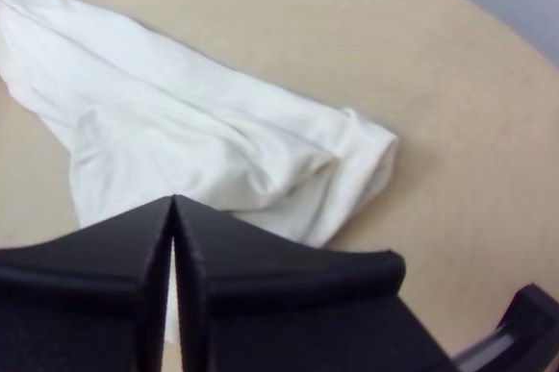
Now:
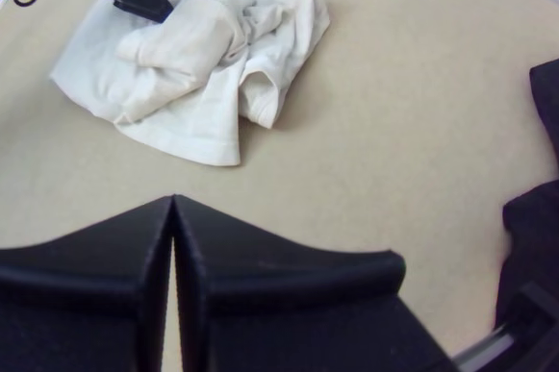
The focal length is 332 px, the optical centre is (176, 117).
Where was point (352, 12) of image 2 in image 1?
[414, 160]
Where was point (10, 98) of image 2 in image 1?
[2, 100]
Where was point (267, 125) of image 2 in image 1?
hidden
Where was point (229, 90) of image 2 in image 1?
hidden
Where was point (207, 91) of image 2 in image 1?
hidden
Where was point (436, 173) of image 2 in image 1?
out of view
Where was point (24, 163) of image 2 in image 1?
out of view
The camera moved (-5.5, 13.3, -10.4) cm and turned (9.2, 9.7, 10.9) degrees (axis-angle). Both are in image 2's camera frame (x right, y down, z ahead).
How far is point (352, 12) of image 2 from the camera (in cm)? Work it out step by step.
In image 1: (414, 160)
Lens distortion: too large to triangulate
Depth ≈ 28.3 cm
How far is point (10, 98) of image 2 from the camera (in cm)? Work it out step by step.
In image 1: (2, 100)
Lens distortion: too large to triangulate
Depth ≈ 50.6 cm
